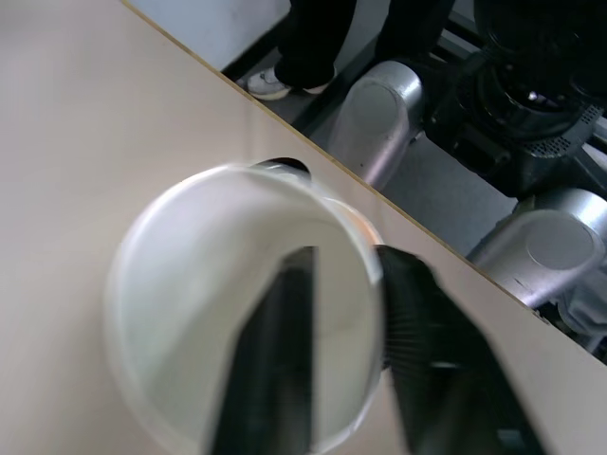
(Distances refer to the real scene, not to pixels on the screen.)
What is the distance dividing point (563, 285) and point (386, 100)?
28.9cm

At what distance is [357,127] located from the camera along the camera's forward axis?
45.1cm

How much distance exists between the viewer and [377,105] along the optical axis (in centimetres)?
42.5

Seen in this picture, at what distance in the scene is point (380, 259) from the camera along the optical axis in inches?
3.36

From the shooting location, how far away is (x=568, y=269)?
397 millimetres

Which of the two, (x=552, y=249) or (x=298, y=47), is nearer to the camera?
(x=552, y=249)

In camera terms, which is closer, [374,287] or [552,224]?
[374,287]

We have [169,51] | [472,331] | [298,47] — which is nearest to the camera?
[472,331]

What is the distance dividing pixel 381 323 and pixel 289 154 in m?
0.21

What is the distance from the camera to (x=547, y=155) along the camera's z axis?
0.37 metres

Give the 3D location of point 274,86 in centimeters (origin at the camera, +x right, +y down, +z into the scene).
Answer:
(-8.1, -39.0, 101.7)

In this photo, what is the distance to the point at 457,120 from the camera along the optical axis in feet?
1.31

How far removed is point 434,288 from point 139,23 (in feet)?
1.16

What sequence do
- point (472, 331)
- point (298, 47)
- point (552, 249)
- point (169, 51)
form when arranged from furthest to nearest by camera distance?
point (298, 47), point (552, 249), point (169, 51), point (472, 331)

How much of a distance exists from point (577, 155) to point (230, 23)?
2.632 ft

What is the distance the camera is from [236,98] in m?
0.30

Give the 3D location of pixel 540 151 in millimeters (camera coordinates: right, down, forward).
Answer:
(240, -80, 377)

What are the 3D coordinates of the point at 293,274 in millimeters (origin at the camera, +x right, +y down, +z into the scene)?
(-2, 9, 78)

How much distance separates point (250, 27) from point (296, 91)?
0.20m

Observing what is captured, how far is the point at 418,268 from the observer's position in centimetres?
8.0

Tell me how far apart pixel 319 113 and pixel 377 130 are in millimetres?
653

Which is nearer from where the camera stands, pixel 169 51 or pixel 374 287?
pixel 374 287

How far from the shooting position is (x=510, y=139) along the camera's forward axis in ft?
1.25
